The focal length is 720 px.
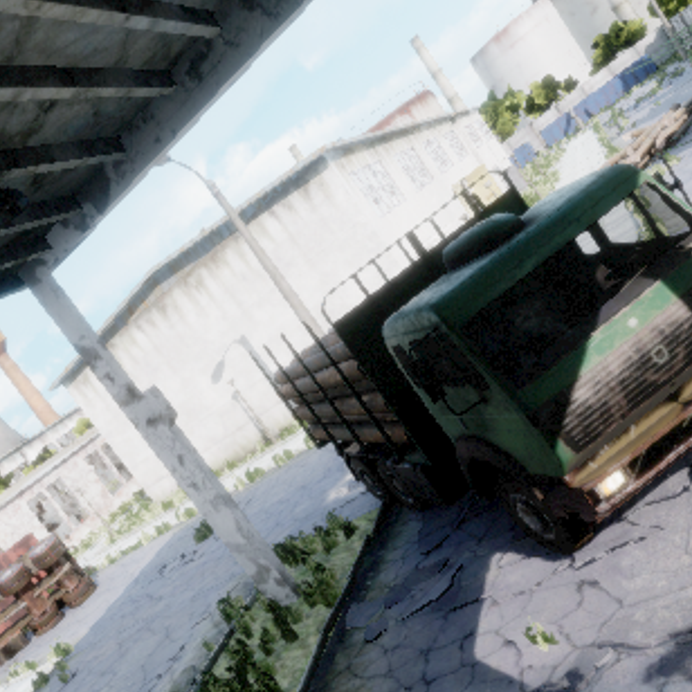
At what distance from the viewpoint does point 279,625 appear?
12.3 metres

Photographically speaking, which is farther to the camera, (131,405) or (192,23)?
(131,405)

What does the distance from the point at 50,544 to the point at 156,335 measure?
10470mm

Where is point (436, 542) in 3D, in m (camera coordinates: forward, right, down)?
(11.88, 1.41, 3.27)

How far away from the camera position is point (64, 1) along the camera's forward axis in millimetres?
7068

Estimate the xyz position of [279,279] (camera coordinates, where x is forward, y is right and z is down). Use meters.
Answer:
(23.21, -2.28, -1.95)

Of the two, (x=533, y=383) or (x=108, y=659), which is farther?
(x=108, y=659)

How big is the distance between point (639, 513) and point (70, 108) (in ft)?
28.8

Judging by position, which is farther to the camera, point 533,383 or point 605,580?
point 605,580

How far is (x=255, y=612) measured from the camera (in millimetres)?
13842

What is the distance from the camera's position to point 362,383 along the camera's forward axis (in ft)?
37.3

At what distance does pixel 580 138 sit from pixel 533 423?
243ft

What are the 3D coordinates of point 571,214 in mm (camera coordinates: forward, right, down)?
(8705, 2303, -1315)

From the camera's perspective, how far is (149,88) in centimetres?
1017

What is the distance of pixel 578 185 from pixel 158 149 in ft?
19.5

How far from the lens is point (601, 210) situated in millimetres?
8743

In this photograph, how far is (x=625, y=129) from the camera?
180 ft

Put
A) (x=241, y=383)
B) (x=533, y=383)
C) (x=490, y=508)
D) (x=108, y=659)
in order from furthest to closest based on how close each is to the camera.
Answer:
1. (x=241, y=383)
2. (x=108, y=659)
3. (x=490, y=508)
4. (x=533, y=383)

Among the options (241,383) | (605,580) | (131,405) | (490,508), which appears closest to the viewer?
(605,580)

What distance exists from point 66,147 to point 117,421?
82.1 feet

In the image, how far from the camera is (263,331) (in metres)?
30.0

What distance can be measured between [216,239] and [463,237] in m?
21.3

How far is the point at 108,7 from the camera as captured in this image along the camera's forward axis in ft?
25.7
